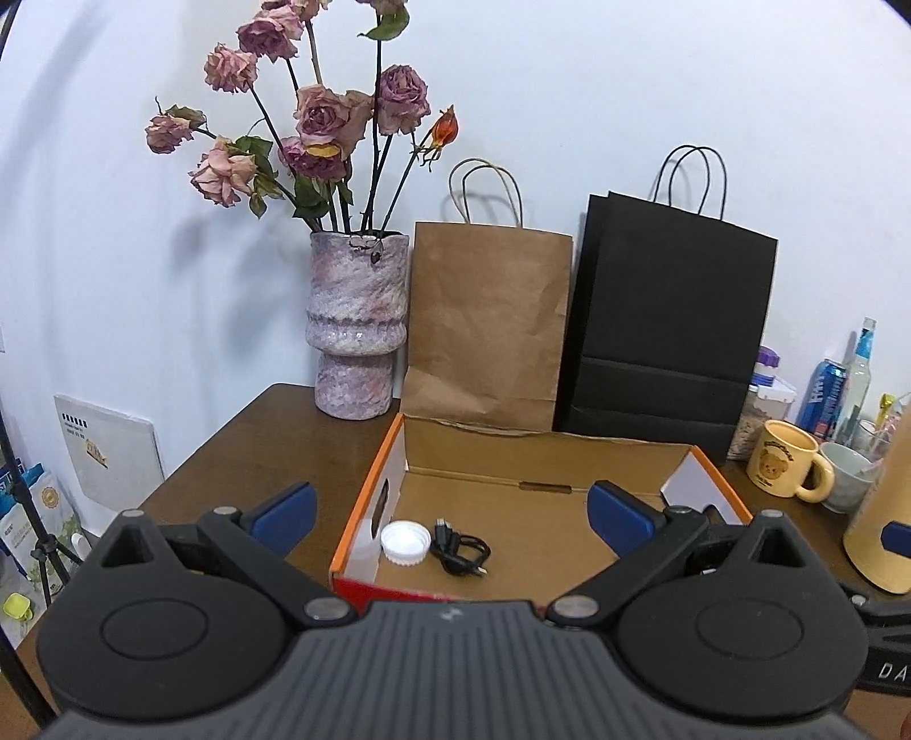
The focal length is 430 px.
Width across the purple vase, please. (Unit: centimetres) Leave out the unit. 12.5
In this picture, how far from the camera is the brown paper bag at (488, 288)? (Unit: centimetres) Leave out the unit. 52.4
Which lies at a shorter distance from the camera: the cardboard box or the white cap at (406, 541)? white cap
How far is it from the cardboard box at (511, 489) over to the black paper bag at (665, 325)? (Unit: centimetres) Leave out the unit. 26.9
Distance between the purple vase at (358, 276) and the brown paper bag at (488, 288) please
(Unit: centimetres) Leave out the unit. 16.2
